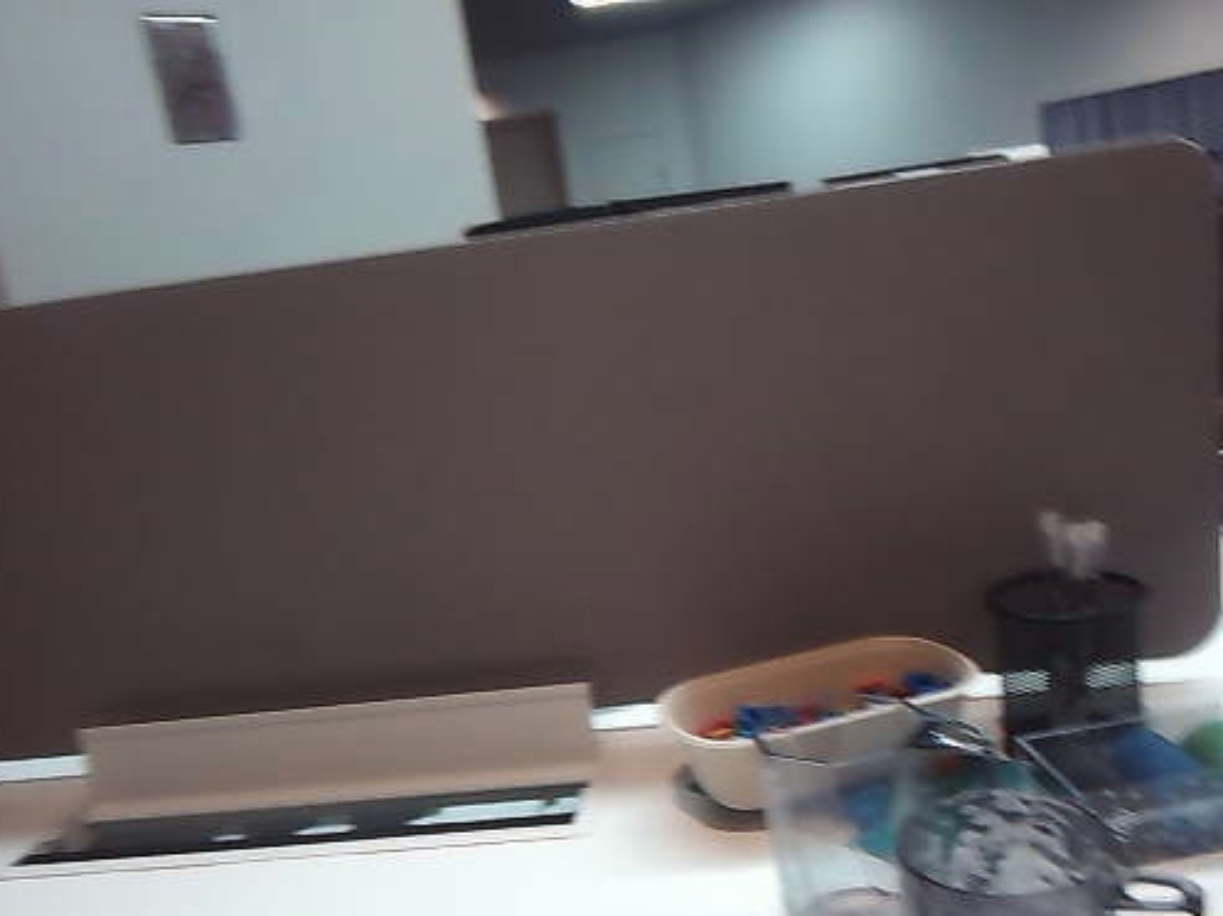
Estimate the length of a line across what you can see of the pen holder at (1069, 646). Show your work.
Physical size ≈ 8.0 cm
Edges: (997, 658), (1139, 638)
Size in pixels = √((1139 − 997)² + (658 − 638)²) = 143 px
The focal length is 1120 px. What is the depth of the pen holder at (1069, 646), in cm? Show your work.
Depth = focal length × physical size / size in pixels = 1120 × 8.0 / 143 = 62.7 cm
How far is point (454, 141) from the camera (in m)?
2.344
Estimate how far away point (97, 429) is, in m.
0.755
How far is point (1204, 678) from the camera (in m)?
0.757
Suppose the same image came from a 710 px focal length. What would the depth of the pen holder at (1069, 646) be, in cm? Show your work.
Depth = focal length × physical size / size in pixels = 710 × 8.0 / 143 = 39.7 cm
